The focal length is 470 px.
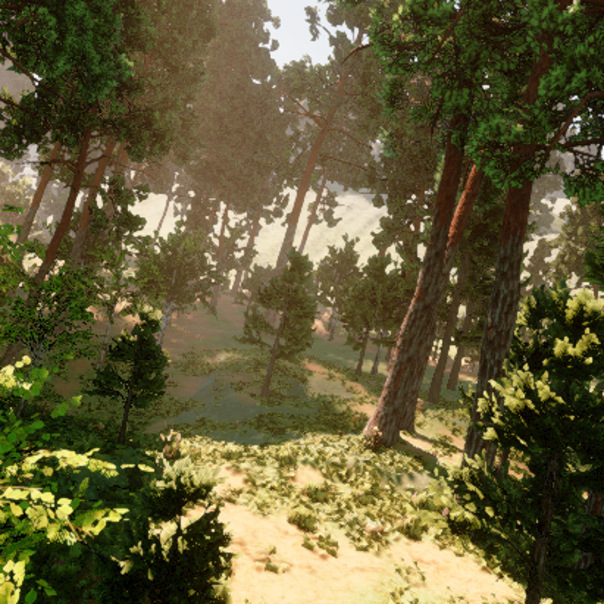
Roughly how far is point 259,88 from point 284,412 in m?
43.0

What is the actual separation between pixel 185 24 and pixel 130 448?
98.7 ft

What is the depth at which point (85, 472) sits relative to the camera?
10.8m

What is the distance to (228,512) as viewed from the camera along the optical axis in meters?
11.0

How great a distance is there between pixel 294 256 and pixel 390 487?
1587 cm

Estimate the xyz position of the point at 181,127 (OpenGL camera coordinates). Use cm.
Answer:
(-911, 1320, -3411)

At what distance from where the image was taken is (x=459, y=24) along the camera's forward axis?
12.9 m

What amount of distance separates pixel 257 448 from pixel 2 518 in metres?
12.4

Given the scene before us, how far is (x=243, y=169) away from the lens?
48547 mm

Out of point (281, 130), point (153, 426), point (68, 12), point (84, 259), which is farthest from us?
point (281, 130)

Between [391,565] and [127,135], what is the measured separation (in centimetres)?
2028

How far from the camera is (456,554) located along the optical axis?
1123 cm

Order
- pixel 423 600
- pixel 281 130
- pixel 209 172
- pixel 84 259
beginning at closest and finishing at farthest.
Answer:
1. pixel 423 600
2. pixel 84 259
3. pixel 209 172
4. pixel 281 130

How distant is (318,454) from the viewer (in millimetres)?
14402

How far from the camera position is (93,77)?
1593 cm

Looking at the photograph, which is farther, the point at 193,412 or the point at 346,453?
the point at 193,412

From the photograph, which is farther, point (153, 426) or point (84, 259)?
point (84, 259)

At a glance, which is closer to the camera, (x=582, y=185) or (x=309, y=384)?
(x=582, y=185)

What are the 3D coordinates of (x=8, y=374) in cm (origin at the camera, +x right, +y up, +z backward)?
(-235, -57, -369)

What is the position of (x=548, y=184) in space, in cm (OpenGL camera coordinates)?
(3482, 1689, -6745)

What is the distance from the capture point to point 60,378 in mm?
26220

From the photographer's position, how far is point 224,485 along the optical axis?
12.2 metres

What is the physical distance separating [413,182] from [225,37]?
28.2m
